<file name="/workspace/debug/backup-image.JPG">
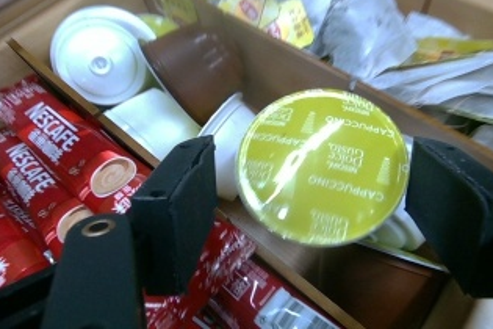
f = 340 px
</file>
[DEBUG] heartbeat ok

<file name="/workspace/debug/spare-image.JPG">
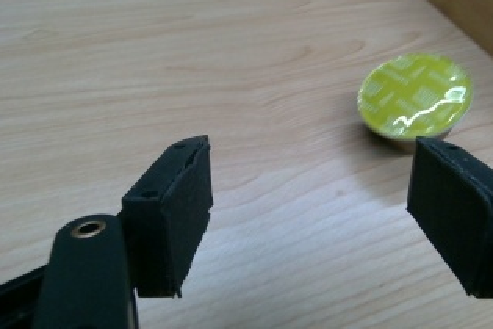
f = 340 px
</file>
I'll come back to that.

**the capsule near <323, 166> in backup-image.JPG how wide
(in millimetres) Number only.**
51

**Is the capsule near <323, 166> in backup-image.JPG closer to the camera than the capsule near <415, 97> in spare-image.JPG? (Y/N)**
Y

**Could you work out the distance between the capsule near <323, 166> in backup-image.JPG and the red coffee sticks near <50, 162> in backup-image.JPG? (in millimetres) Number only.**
99

